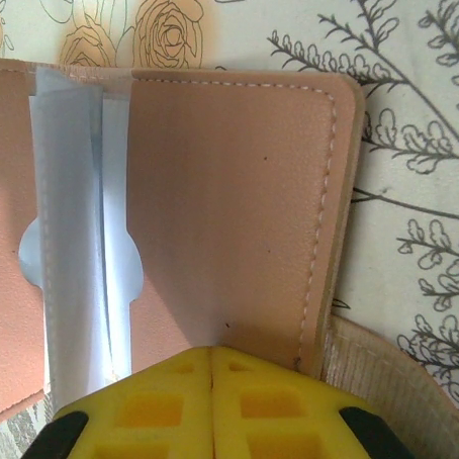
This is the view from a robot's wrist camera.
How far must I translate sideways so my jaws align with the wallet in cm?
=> right 0.5 cm
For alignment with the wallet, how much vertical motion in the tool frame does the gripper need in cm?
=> up 5.0 cm
